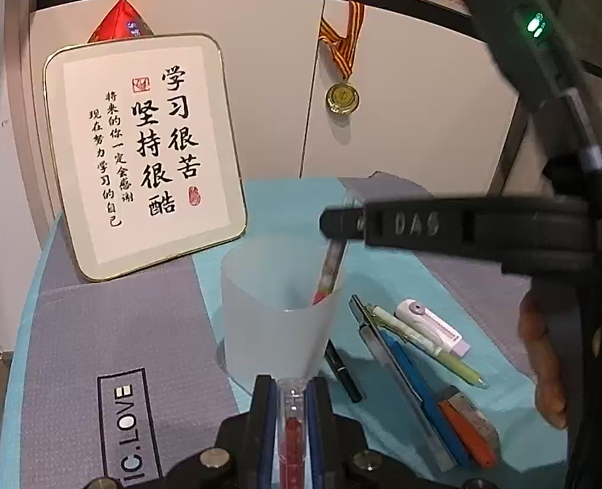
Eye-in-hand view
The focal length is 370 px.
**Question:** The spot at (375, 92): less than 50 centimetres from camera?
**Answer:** no

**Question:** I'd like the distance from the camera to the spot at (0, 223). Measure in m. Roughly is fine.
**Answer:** Close to 0.54 metres.

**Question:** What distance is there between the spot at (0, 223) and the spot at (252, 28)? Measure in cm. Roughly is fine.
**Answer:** Approximately 59 centimetres.

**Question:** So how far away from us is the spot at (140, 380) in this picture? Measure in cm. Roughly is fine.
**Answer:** That's 24 centimetres.

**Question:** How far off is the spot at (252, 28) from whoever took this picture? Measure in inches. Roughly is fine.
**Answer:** Depth: 22 inches.

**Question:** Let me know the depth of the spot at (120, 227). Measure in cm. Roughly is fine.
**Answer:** Estimated at 33 centimetres.

